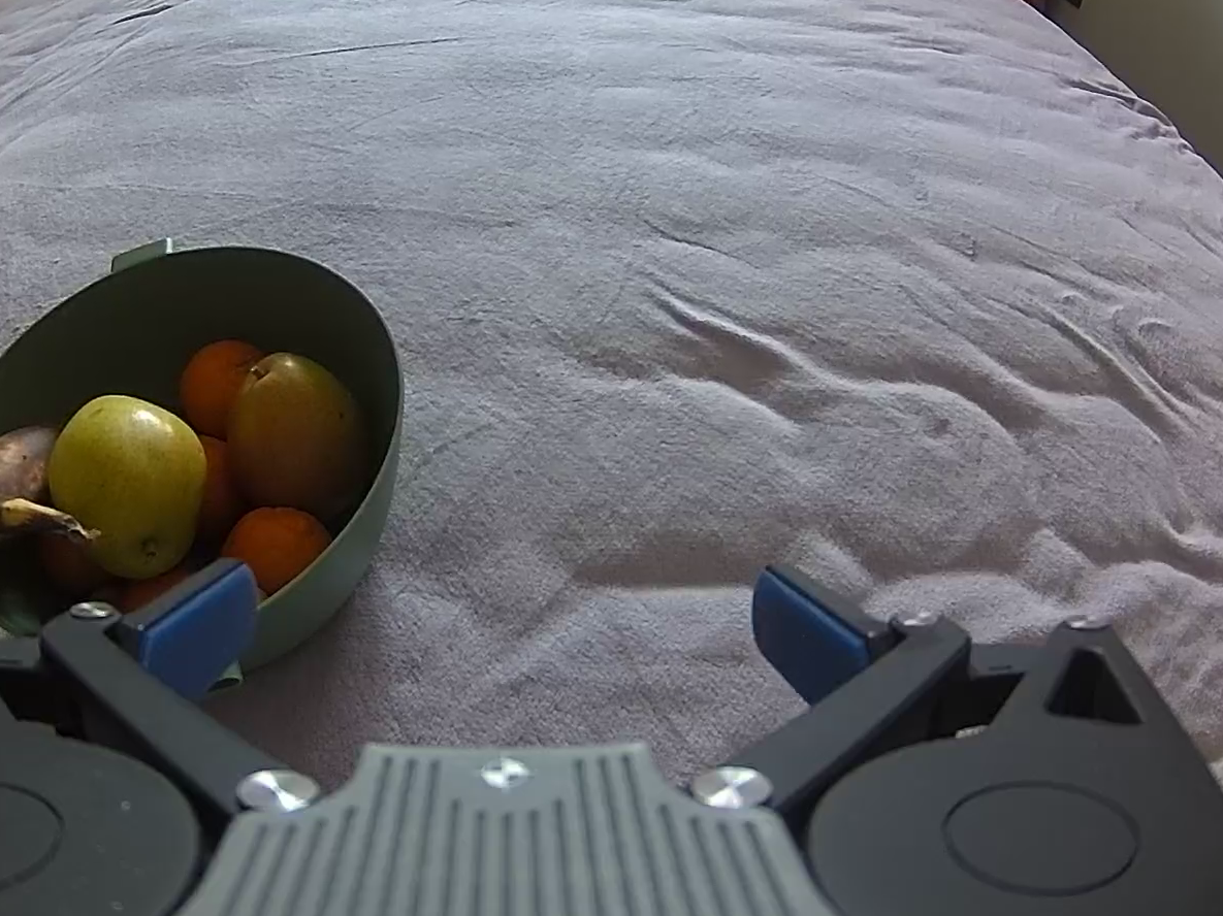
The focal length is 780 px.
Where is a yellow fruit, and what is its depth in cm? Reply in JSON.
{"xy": [297, 423], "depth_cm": 28.7}
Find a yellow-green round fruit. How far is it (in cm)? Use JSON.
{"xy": [125, 465], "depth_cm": 24.2}
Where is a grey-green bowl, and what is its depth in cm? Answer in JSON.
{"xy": [125, 335], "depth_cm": 33.3}
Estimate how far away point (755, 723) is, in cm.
25.3
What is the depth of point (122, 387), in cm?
34.1
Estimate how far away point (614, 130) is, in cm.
55.0
